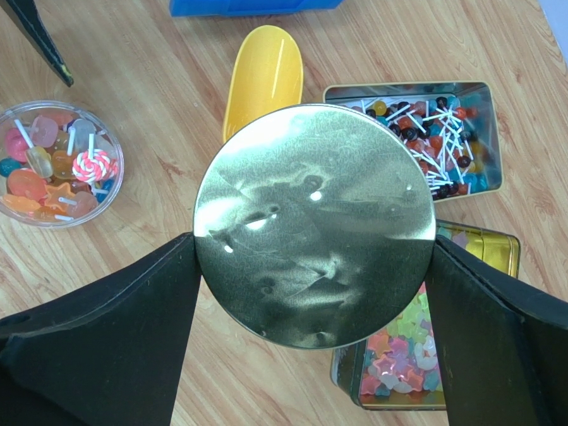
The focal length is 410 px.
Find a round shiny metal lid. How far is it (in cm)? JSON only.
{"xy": [314, 225], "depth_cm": 13.2}
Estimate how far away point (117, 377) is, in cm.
8.7
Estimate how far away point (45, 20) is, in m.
0.314
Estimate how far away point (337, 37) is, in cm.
40.9
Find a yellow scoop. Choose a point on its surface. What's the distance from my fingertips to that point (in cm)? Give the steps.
Where the fingertips would meet: at (307, 244), depth ≈ 14.9 cm
Yellow scoop: at (264, 75), depth ≈ 33.5 cm
Ahead = object depth - fingertip depth = 33.5 - 14.9 = 18.6 cm
Right of the fingertips ≈ -3.6 cm
Down from the fingertips ≈ -11.7 cm
Distance = √(ahead² + right² + down²) = √(18.6² + (-3.6)² + (-11.7)²) = 22.3 cm
